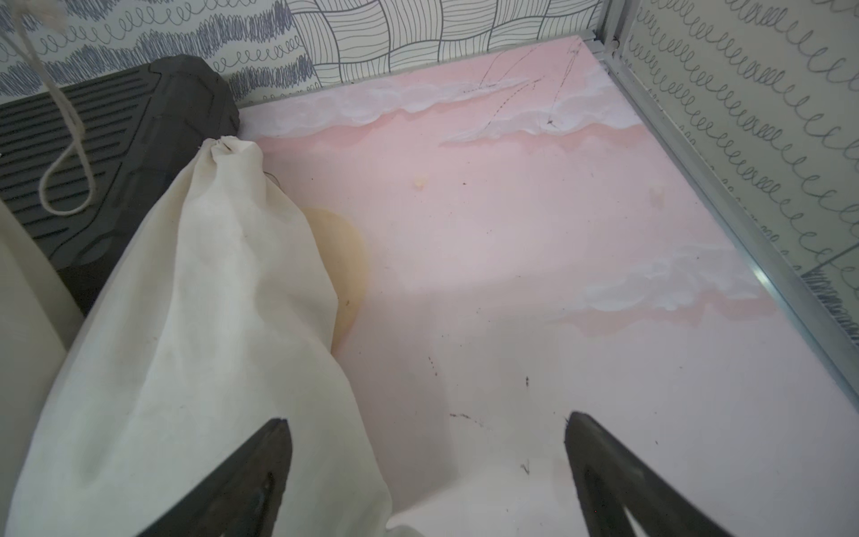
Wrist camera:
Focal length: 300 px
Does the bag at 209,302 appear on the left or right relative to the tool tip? Left, judging by the image.
